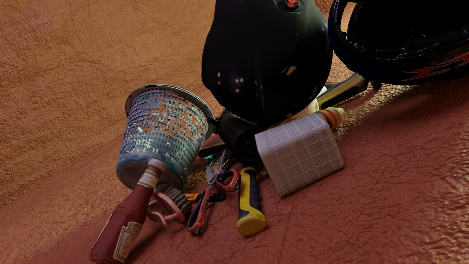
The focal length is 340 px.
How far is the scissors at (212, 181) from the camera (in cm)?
61.7
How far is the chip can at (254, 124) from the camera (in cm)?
96.2
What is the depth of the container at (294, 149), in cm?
53.5
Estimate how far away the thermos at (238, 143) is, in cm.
69.8
